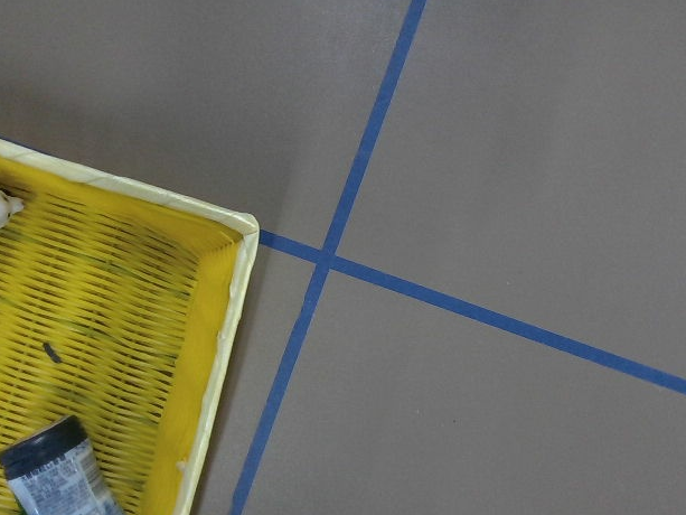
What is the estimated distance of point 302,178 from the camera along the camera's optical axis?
361mm

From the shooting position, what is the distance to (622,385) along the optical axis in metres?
0.383

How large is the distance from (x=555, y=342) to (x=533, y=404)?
4.9 cm

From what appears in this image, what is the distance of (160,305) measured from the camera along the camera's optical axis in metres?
0.344

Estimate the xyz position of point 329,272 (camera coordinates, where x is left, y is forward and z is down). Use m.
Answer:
(0.009, 0.364, 0.011)

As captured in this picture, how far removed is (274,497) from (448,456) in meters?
0.127

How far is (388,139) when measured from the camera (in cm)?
36.4

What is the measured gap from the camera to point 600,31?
0.373 meters

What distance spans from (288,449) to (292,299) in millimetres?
106

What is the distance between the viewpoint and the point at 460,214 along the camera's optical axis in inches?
14.56

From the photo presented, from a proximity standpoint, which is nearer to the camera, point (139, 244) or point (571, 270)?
point (139, 244)

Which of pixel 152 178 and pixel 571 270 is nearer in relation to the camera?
pixel 152 178

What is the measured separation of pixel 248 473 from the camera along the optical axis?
36.2 centimetres

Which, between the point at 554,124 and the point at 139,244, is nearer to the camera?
the point at 139,244

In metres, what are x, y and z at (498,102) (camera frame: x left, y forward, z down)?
(-0.111, 0.369, -0.111)

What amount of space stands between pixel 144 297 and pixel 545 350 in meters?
0.285

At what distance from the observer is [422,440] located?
0.373 m

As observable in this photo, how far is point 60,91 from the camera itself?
347 millimetres

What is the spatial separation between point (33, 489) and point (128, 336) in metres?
0.102

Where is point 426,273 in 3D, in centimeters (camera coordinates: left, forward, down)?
(-6.0, 37.0, 1.2)

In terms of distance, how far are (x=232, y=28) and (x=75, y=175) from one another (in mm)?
154
